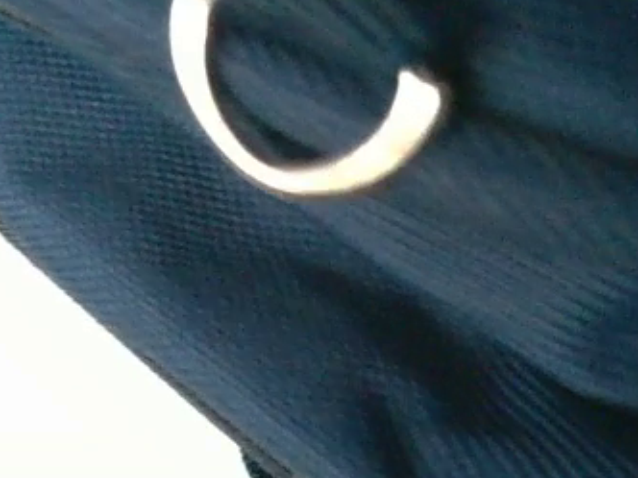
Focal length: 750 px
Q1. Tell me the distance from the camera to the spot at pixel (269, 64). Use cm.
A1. Roughly 6 centimeters

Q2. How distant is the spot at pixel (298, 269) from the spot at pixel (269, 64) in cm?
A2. Roughly 2 centimeters

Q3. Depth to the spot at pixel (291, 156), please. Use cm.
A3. Roughly 6 centimeters

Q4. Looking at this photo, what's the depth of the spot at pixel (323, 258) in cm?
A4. Roughly 7 centimeters

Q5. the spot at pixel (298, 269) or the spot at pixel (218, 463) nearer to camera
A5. The spot at pixel (298, 269)

